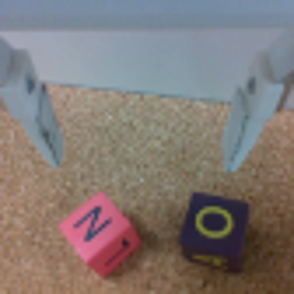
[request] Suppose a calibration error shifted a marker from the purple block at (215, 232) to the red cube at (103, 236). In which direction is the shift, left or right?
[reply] left
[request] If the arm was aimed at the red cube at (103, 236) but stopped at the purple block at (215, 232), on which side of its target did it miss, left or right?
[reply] right
